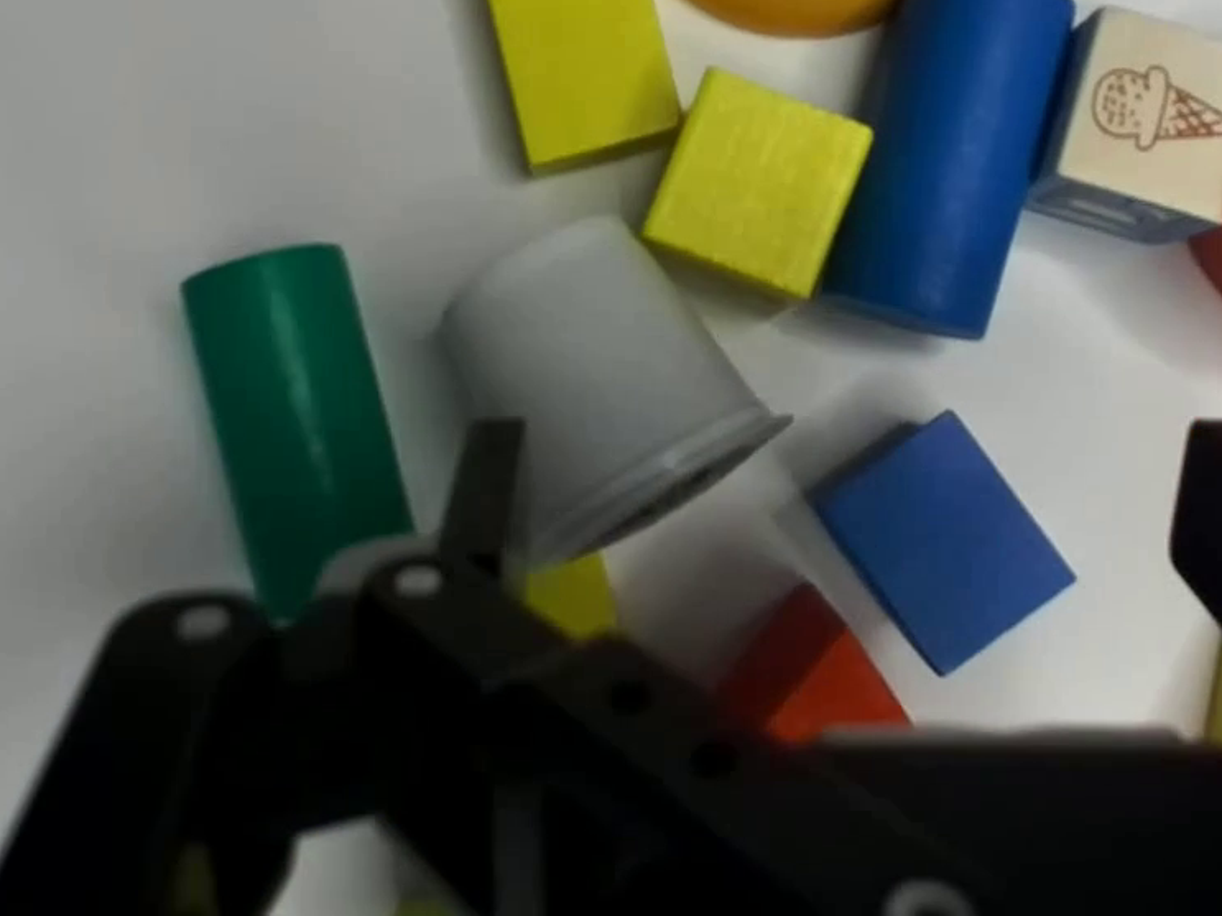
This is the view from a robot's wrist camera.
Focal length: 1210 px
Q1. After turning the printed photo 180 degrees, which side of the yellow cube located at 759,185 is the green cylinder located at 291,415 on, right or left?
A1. right

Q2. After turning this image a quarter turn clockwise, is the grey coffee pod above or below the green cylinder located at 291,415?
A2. below

